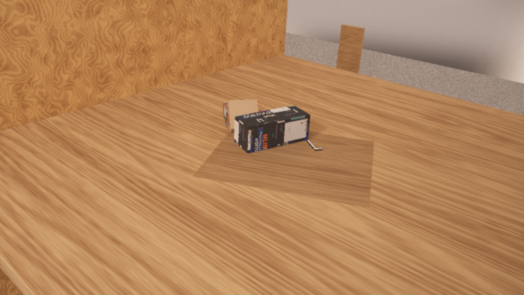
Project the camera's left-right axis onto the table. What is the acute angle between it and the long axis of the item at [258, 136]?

30°

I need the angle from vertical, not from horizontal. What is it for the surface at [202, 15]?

0°

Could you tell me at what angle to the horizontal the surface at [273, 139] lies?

90°

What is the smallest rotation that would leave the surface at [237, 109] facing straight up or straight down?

40°

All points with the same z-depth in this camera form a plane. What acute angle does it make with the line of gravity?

27°

